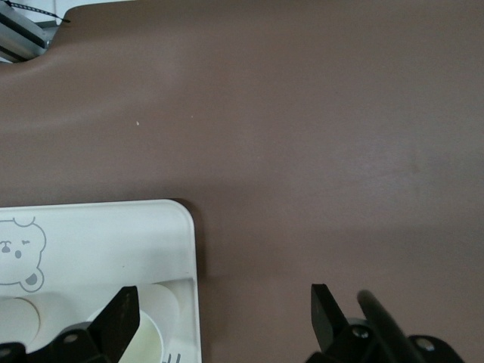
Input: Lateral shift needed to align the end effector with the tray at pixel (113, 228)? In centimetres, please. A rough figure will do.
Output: Left 14 centimeters.
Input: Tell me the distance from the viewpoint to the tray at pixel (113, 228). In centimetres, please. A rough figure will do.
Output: 34 centimeters.
